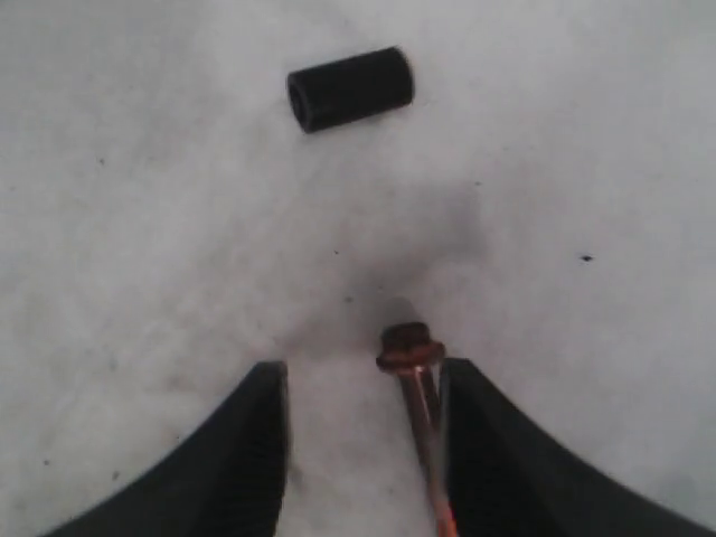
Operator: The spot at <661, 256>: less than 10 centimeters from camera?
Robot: no
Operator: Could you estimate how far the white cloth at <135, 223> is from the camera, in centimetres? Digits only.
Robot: 16.2
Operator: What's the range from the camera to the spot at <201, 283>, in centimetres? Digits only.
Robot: 16.6
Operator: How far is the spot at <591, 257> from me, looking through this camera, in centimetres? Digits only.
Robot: 20.4
